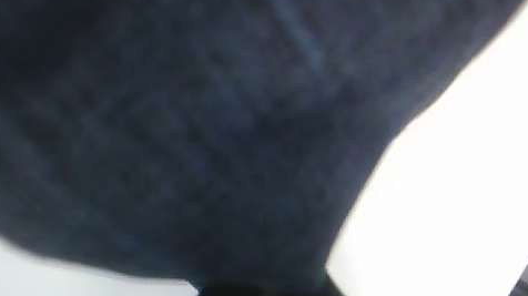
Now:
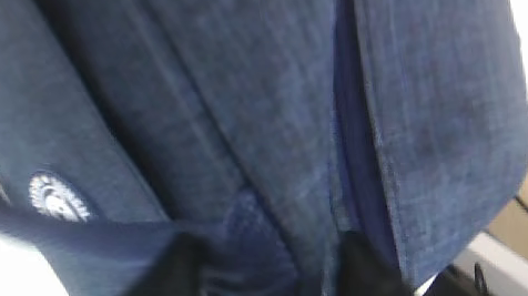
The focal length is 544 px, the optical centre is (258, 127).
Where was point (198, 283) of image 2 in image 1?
on the gripper
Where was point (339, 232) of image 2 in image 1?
moved
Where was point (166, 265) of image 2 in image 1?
on the gripper
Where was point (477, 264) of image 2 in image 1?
out of view
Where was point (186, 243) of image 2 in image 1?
on the gripper
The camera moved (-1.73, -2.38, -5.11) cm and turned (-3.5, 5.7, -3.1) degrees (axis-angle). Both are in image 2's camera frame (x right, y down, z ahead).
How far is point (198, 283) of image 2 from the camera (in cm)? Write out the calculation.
Same point in image 1: it moves with the camera, so can't triangulate
Estimated depth ≈ 10.8 cm
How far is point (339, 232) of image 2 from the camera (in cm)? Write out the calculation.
Same point in image 1: it moved, so can't triangulate
Estimated depth ≈ 11.5 cm
